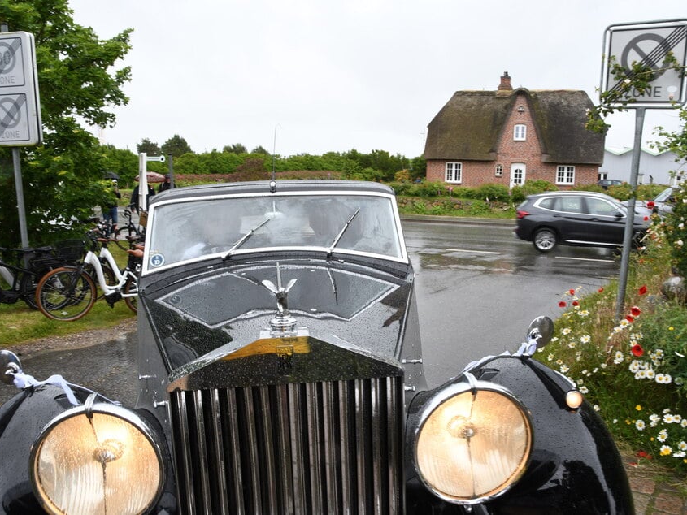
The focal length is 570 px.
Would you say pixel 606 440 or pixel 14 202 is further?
pixel 14 202

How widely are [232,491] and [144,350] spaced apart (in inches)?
53.3

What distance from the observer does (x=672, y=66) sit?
14.2 ft

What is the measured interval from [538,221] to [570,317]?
8359 millimetres

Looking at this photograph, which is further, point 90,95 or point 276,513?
point 90,95

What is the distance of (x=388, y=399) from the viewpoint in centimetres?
189

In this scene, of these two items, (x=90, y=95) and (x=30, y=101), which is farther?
(x=90, y=95)

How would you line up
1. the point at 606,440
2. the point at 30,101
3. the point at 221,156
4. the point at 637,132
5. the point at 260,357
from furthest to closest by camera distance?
the point at 221,156, the point at 30,101, the point at 637,132, the point at 606,440, the point at 260,357

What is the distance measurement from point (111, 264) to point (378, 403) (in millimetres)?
6585

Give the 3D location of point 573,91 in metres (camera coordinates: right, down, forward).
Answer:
(15.43, -11.15, 38.34)

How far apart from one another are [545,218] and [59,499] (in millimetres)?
13232

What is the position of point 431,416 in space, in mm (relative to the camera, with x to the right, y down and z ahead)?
(297, 537, 1925)

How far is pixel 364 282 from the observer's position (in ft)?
10.5

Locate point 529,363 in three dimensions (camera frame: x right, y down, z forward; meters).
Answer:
(0.76, 0.44, 2.34)

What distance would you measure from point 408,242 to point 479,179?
24103 millimetres

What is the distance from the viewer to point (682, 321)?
382cm

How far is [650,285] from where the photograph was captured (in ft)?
18.3

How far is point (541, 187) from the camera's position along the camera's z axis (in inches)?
1152

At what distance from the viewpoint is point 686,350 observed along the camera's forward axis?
3564mm

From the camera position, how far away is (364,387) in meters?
1.86

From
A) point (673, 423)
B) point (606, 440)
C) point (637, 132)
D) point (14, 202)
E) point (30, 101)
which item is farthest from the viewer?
point (14, 202)

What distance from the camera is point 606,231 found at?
1316 cm

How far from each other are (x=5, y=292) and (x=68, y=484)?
19.8 feet
